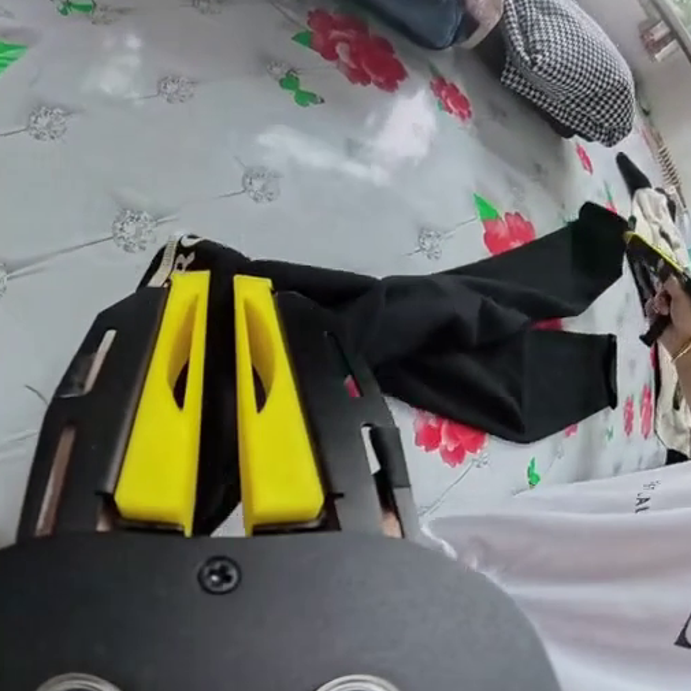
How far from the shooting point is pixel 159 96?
0.784 ft

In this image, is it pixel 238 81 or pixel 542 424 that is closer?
pixel 238 81

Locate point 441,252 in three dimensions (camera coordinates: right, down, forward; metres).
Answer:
(0.101, -0.091, 0.389)

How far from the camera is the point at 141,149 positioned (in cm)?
23.1

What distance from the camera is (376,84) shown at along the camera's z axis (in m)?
0.376

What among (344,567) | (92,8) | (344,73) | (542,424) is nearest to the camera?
(344,567)

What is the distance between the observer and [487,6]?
0.368 m

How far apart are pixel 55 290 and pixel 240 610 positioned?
0.235 m

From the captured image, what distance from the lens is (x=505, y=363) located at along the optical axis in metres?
0.413

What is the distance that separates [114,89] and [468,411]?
429 mm

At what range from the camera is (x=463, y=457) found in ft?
1.245

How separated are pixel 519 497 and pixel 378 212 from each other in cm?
35.8

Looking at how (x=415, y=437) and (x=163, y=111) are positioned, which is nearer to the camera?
(x=163, y=111)

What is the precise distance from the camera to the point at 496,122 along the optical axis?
0.504 m

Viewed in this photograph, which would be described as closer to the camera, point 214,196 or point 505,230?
point 214,196

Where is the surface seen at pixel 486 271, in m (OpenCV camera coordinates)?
(0.159, -0.076, 0.421)

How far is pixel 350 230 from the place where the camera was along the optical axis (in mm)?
329

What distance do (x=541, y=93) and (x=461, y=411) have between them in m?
0.502

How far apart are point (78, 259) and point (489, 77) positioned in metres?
0.645

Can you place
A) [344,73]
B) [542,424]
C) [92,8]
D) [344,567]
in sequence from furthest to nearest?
[542,424] → [344,73] → [92,8] → [344,567]

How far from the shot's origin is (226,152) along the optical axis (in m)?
0.269

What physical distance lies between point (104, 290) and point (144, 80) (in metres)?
0.184

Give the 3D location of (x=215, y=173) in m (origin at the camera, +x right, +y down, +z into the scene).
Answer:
(-0.096, -0.132, 0.263)
